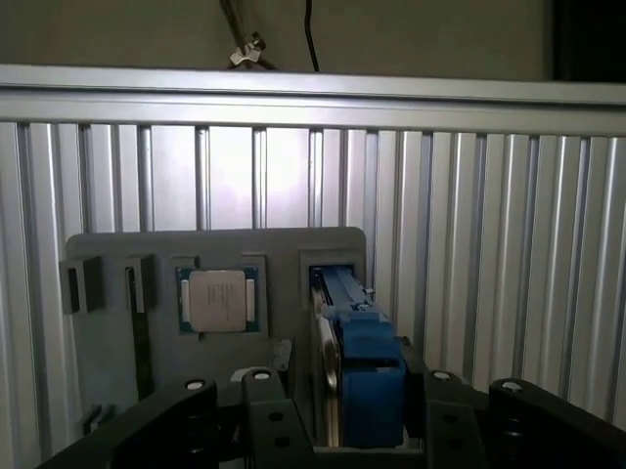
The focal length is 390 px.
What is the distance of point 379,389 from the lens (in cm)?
12.5

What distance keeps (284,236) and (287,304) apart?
4.8 cm

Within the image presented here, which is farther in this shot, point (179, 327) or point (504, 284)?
point (504, 284)

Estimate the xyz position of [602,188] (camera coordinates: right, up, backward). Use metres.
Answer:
(0.217, 0.039, -0.288)

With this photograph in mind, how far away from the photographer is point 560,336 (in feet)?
0.978

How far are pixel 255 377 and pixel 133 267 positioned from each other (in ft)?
0.545

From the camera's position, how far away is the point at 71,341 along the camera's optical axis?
0.904 ft

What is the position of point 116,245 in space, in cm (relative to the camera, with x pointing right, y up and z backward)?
(-13.3, -0.4, -26.0)

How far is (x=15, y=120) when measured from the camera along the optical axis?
0.256 metres

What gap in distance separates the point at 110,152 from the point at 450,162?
0.239 m

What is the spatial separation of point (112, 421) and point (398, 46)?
3.630 feet

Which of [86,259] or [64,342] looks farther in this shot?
[64,342]

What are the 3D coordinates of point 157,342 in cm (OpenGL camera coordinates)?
(-11.0, -7.3, -27.1)

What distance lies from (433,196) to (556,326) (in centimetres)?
14.3

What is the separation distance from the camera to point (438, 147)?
27.6 centimetres

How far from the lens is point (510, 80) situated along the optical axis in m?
0.273

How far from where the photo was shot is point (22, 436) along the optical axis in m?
0.282

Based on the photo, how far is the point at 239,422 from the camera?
10.6 centimetres

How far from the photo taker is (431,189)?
27.9 centimetres

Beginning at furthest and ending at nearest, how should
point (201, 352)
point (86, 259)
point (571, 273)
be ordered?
point (571, 273), point (201, 352), point (86, 259)

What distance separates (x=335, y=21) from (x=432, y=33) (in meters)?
0.264

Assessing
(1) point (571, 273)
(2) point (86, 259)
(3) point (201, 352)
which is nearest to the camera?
(2) point (86, 259)
